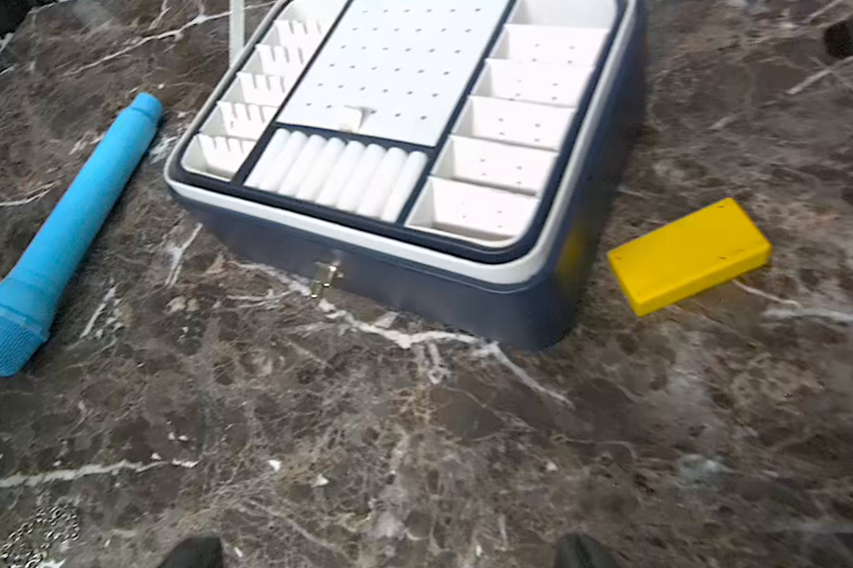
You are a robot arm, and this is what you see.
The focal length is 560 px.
Input: The small yellow block located at <714, 244> or the blue toy microphone: which is closer to the fingertips of the gripper?
Options: the small yellow block | the blue toy microphone
Output: the small yellow block
Input: In terms of the image's left and right, which way does the small metal clasp go to reach the small yellow block located at <714, 244>?
Options: right | left
Output: right
Input: Say the robot moves its gripper 300 millimeters forward in the direction it's pointing. Would the fingertips end up past where they'd be level with the small metal clasp?
Options: No | Yes
Output: Yes
